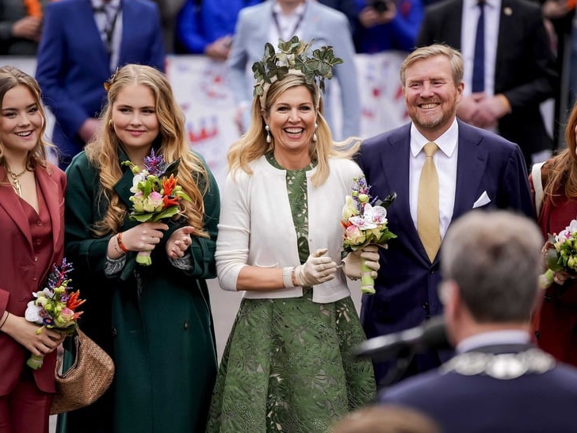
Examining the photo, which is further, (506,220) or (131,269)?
(131,269)

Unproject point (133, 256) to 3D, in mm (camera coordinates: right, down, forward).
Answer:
(-716, 185, 10698)

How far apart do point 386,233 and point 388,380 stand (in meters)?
3.62

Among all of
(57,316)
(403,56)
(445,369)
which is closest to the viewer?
(445,369)

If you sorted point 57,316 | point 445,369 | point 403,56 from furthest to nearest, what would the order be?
point 403,56 > point 57,316 > point 445,369

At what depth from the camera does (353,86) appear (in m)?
19.1

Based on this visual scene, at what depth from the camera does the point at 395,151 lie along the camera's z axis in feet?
36.9

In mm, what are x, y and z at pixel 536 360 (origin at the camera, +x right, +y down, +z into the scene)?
(619, 359, 5782)

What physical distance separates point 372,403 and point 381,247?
0.84 metres

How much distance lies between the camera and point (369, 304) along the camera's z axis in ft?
37.0

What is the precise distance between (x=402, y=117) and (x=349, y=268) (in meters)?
12.3

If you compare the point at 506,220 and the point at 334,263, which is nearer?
the point at 506,220

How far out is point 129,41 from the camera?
18197 millimetres

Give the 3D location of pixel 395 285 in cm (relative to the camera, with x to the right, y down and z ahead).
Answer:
(51, 33, 1100)

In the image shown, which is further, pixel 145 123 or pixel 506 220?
pixel 145 123

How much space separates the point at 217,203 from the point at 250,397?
112cm

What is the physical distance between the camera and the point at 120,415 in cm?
1097

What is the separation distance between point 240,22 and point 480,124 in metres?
2.39

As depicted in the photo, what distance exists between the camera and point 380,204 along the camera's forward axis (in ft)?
34.8

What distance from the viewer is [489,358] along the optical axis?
5.75 metres

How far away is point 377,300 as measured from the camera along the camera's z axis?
11.1 meters

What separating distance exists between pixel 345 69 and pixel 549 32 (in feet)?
11.2

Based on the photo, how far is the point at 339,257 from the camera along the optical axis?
1105 centimetres
